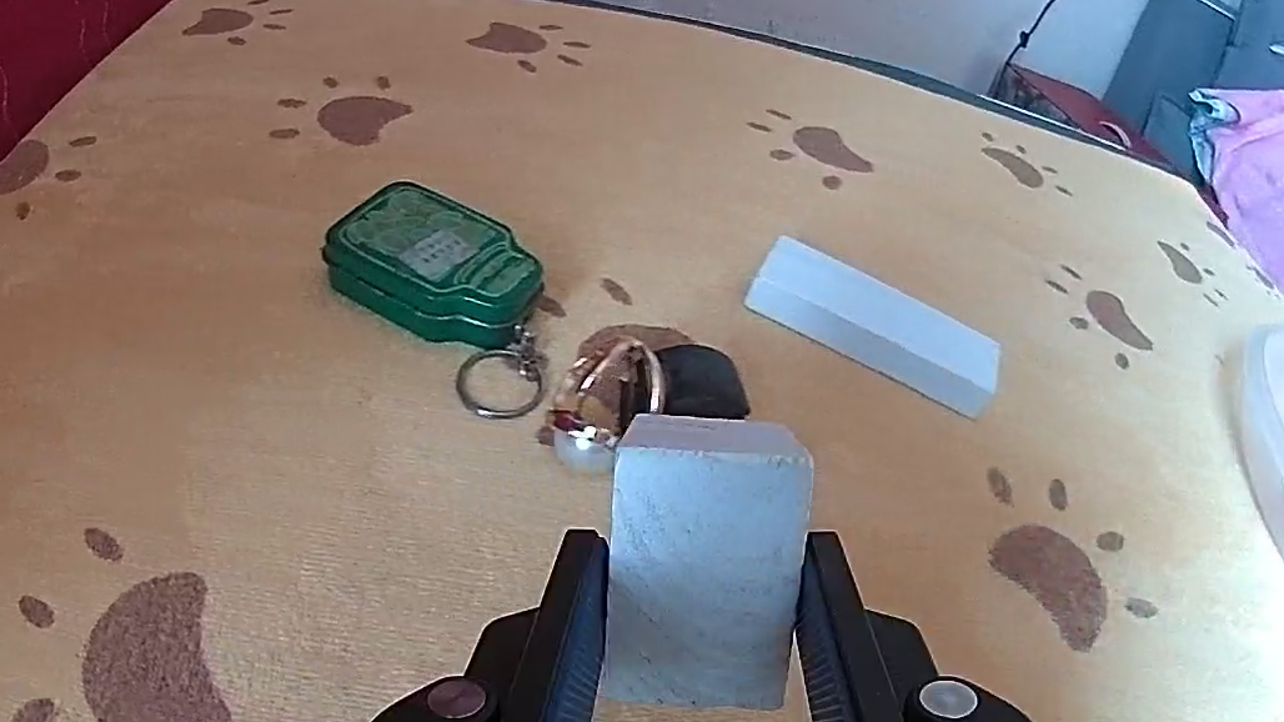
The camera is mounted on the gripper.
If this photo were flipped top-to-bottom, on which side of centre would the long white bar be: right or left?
Right
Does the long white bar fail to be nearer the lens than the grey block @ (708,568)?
Yes
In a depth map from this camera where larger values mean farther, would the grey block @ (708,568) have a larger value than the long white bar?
No
